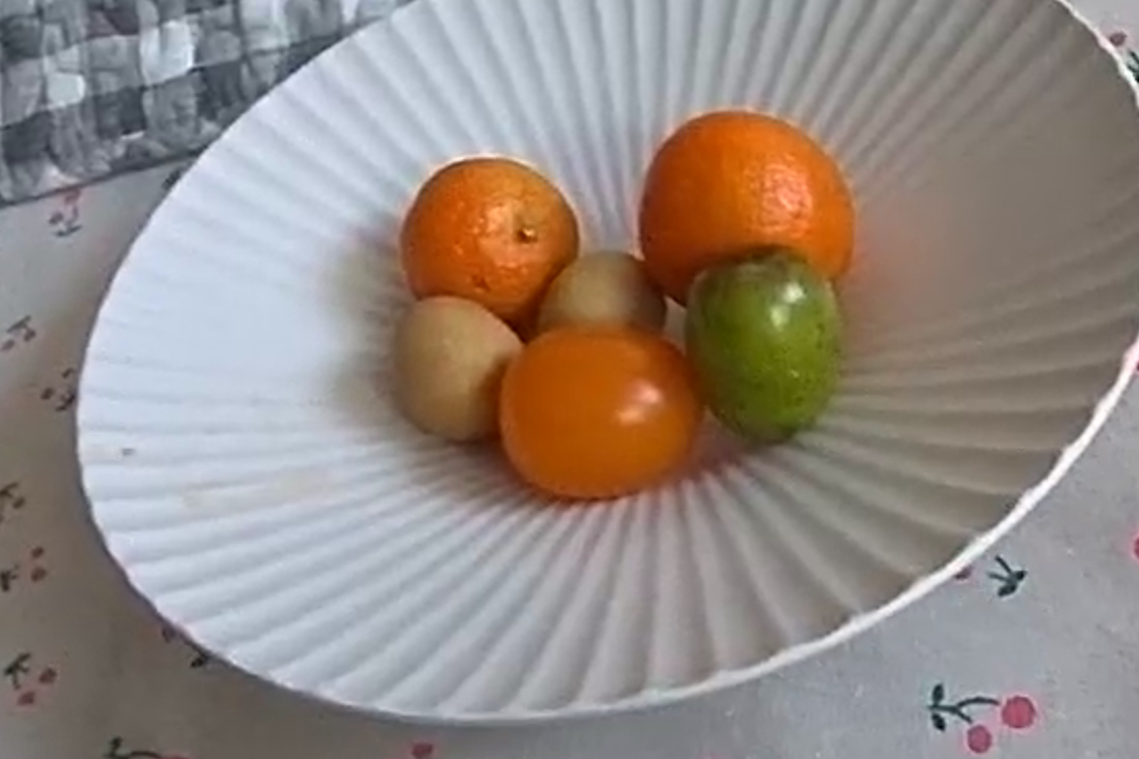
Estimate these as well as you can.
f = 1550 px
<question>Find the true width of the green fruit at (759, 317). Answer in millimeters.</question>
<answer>~27 millimeters</answer>
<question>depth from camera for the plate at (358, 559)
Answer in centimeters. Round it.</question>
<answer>~28 centimeters</answer>
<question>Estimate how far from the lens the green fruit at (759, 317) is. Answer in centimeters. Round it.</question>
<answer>~26 centimeters</answer>
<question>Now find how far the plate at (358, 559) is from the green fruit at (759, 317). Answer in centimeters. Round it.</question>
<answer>~8 centimeters</answer>
